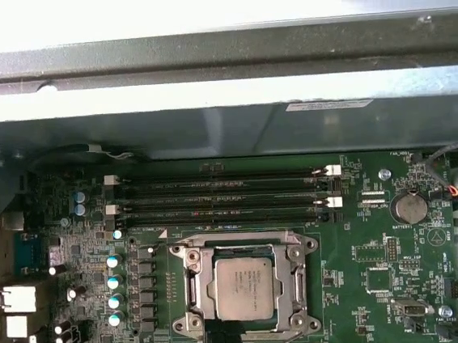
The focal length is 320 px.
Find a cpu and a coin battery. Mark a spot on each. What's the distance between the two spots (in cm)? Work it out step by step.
Cpu: at (244, 290), depth ≈ 21.6 cm
Coin battery: at (409, 209), depth ≈ 21.1 cm
Gap in the image plane ≈ 12.2 cm
Depth gap = 21.6 − 21.1 = 0.5 cm
Straight-line distance = √(gap in the image plane² + depth gap²) = √(12.2² + 0.5²) = 12.2 cm
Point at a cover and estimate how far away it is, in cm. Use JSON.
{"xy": [201, 293], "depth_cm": 21.9}
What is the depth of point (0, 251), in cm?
21.2
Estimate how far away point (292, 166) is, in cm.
22.2
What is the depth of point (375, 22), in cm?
7.5
